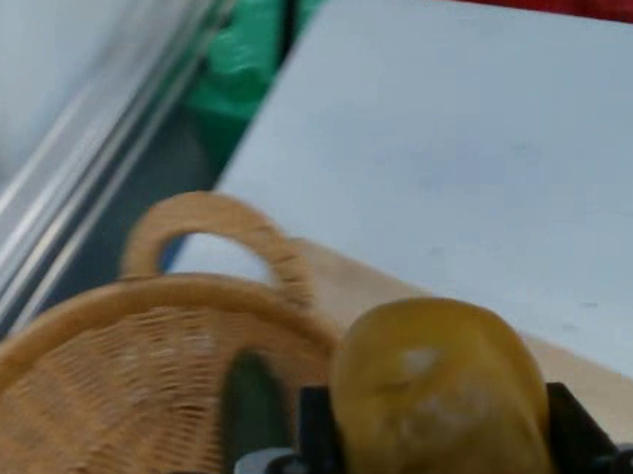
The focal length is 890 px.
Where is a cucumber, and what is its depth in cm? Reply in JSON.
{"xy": [256, 405], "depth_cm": 47.4}
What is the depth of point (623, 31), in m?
0.658
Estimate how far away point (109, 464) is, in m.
0.516
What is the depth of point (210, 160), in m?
0.870
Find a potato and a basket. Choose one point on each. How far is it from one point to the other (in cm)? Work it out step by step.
Potato: pixel (447, 431), depth ≈ 14.8 cm
Basket: pixel (62, 428), depth ≈ 51.3 cm
Difference in the image plane ≈ 16.0 cm
Depth difference = 51.3 - 14.8 = 36.5 cm
Distance = √(difference in the image plane² + depth difference²) = √(16.0² + 36.5²) = 39.9 cm
